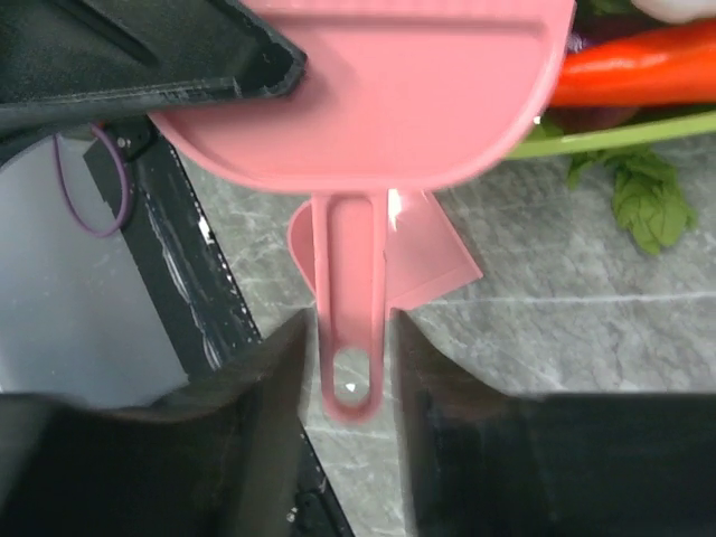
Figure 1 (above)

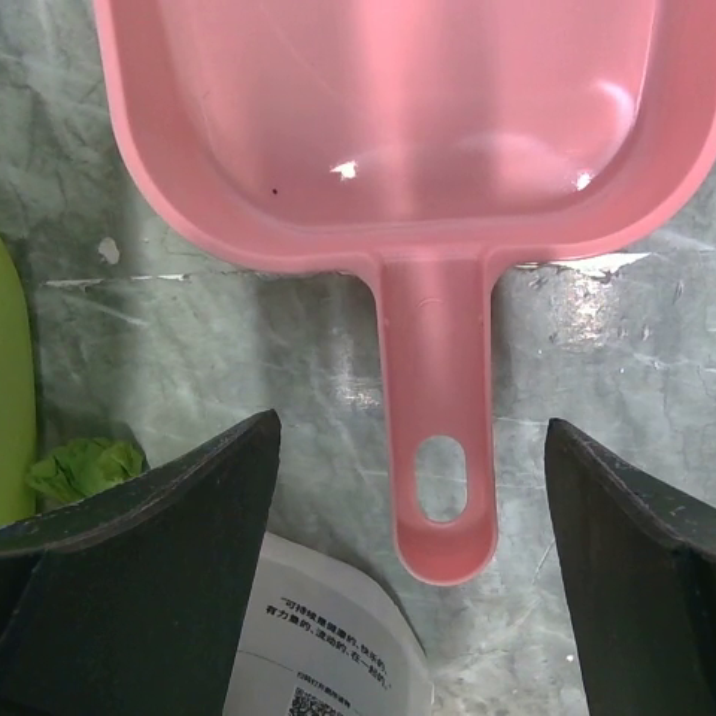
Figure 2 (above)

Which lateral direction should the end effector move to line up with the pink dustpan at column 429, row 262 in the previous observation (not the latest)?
right
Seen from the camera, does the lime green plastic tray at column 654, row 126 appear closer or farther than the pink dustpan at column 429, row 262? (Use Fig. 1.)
closer
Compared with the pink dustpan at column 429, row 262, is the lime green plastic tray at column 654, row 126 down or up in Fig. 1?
up
